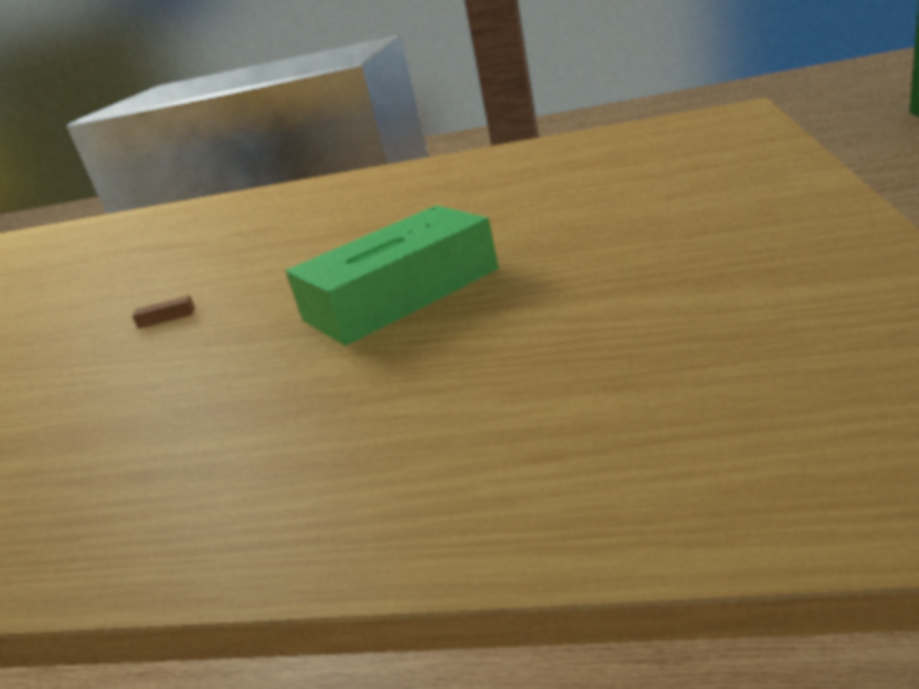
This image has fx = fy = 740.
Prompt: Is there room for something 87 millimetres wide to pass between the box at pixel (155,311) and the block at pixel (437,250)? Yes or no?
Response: yes

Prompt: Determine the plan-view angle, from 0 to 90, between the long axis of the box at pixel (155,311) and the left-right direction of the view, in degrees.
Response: about 10°

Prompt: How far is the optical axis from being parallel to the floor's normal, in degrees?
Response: about 62°

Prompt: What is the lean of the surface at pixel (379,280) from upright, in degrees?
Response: about 1°

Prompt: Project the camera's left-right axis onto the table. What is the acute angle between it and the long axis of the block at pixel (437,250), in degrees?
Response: about 37°

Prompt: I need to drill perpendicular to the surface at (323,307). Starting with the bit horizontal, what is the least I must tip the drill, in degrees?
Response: about 1°

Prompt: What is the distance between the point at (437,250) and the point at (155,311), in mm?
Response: about 341 millimetres

